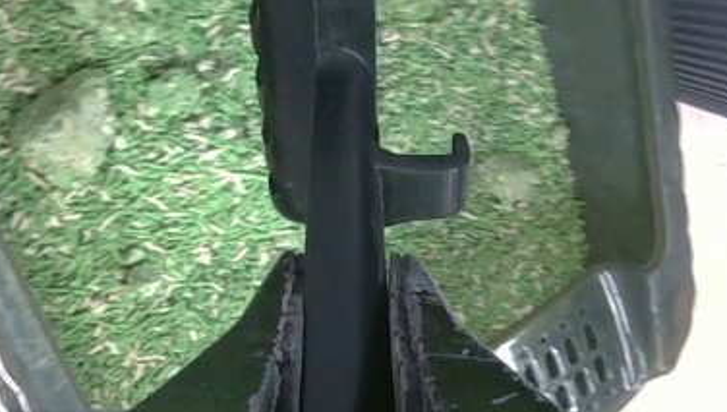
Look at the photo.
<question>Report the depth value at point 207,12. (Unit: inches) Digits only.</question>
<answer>11.3</answer>
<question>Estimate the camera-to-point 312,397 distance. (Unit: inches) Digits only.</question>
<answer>4.0</answer>
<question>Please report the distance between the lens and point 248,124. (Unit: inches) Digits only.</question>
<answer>12.1</answer>
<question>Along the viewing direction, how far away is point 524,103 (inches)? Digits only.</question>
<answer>14.2</answer>
